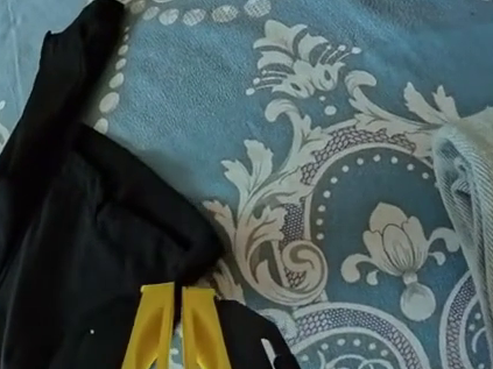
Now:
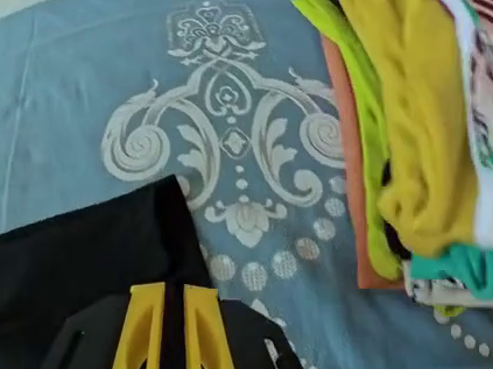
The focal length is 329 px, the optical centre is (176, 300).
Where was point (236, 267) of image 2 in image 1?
[237, 8]
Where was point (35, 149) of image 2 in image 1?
[35, 39]
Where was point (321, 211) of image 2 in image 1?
out of view
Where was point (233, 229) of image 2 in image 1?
out of view
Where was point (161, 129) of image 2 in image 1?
out of view
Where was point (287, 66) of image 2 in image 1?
out of view
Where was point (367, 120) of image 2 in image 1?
out of view
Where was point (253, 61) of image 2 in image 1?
out of view
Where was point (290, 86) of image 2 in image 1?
out of view
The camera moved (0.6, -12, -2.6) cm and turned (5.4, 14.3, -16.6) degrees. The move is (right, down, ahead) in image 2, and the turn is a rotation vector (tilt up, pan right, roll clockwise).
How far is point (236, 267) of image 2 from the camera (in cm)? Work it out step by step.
In image 1: (237, 8)
Lens distortion: too large to triangulate
Depth by eye ≈ 19.0 cm
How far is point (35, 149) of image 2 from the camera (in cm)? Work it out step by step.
In image 1: (35, 39)
Lens distortion: too large to triangulate
Depth by eye ≈ 23.9 cm
